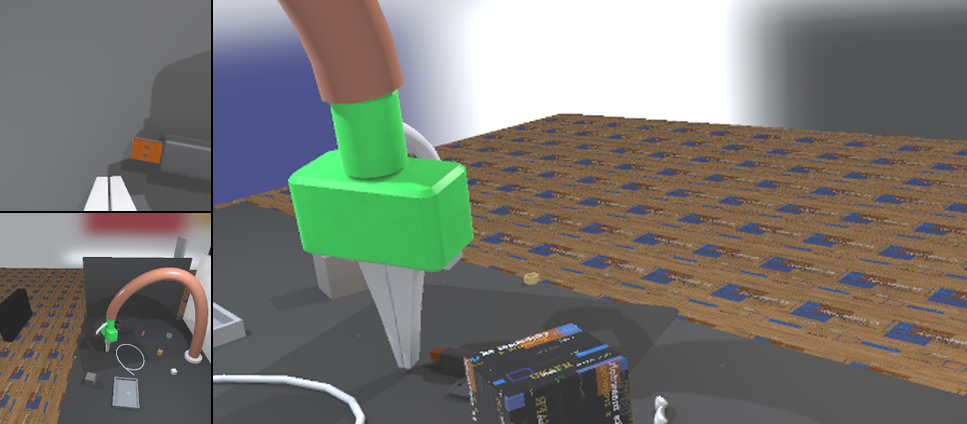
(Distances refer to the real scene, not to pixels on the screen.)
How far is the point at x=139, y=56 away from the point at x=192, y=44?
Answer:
0.9 inches
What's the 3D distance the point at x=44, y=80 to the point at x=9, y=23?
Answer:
1.1 inches
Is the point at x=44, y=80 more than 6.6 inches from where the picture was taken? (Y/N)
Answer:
N
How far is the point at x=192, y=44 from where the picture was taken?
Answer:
4.3 inches
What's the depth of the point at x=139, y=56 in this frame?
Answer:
4.4 inches
